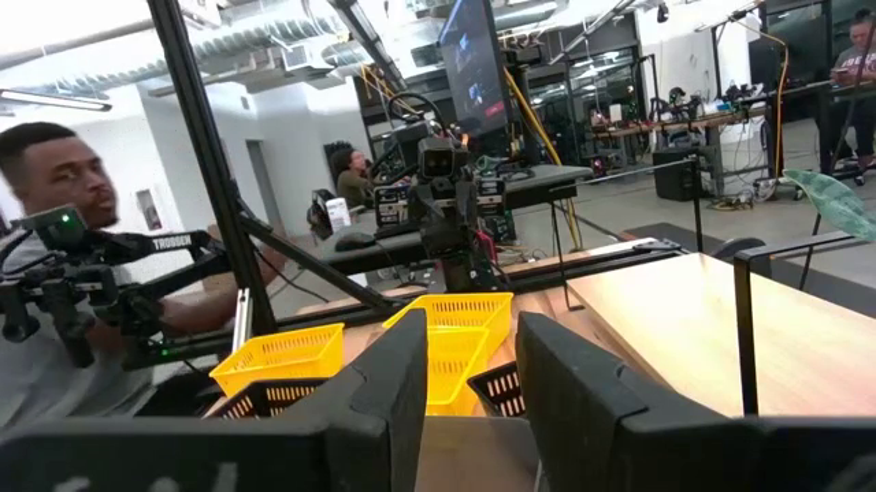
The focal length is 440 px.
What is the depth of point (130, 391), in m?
0.829
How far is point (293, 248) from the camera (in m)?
0.752
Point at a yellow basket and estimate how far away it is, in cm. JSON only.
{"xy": [290, 364], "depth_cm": 53.9}
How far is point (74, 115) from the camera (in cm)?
396.3
